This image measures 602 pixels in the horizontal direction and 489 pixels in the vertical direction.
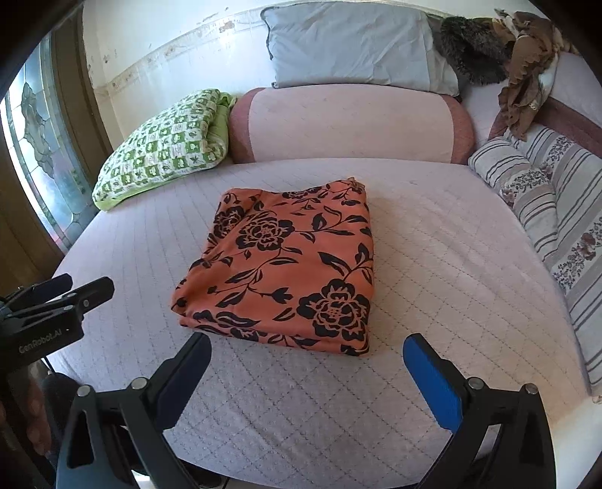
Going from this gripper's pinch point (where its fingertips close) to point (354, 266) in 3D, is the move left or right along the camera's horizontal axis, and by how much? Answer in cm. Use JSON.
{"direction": "right", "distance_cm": 5.8}

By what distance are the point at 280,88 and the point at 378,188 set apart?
1.607ft

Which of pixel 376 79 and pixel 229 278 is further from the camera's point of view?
pixel 376 79

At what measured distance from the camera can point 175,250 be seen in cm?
41.0

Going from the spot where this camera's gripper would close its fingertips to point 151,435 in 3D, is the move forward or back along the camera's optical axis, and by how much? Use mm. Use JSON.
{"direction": "back", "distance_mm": 88}

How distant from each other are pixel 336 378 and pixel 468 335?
0.183 meters

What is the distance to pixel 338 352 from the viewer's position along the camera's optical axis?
0.760 feet

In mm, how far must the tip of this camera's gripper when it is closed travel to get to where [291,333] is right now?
110

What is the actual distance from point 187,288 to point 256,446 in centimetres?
20.5

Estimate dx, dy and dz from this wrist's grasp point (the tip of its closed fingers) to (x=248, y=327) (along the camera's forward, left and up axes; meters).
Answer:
(0.112, 0.062, -0.033)

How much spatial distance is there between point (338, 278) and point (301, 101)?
0.588m

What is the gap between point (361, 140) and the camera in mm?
594

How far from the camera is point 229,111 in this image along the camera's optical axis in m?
0.661

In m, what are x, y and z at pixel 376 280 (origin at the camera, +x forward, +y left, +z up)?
(0.315, -0.101, -0.024)

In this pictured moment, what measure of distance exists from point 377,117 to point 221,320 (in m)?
0.653

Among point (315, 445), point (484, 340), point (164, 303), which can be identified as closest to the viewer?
point (315, 445)

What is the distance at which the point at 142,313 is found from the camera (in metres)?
0.304

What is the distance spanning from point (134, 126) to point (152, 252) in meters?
1.092

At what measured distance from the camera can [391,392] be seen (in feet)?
0.689

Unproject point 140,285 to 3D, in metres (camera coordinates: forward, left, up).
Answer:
(0.351, 0.304, -0.041)

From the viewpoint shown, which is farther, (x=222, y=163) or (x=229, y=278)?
(x=222, y=163)

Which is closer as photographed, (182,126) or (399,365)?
(399,365)

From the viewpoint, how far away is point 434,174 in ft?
1.736

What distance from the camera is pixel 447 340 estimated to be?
0.240m

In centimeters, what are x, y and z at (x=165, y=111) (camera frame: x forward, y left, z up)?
(56.6, 48.1, 52.5)

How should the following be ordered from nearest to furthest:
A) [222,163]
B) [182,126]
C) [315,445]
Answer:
[315,445] < [182,126] < [222,163]

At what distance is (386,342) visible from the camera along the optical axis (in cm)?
25.2
